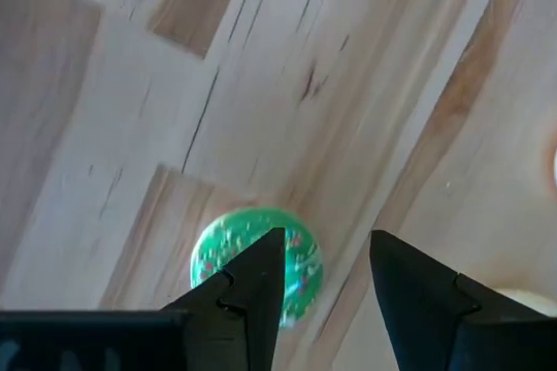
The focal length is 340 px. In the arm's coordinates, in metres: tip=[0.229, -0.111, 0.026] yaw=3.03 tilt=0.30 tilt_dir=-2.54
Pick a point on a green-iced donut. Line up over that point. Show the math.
Green-iced donut: pixel (241, 226)
Where the gripper would land: (311, 222)
Gap right in the picture ≈ -0.029 m
Gap up in the picture ≈ 0.003 m
Picture right, in the arm's axes = (cos(yaw), sin(yaw)) = (cos(3.03), sin(3.03)) = (-0.994, 0.111)
Picture up, in the arm's axes = (-sin(yaw), cos(yaw)) = (-0.111, -0.994)
Move = gap right × picture right + gap up × picture up = -0.029 × (-0.994, 0.111) + 0.003 × (-0.111, -0.994) = (0.028, -0.006) m
Goal = tip + move = (0.229, -0.111) + (0.028, -0.006) = (0.257, -0.117) m
Distance to move = √(0.028² + (-0.006)²) = 0.029 m
Already lined up (within 0.02 m)? 0.029 ≥ 0.02, so no
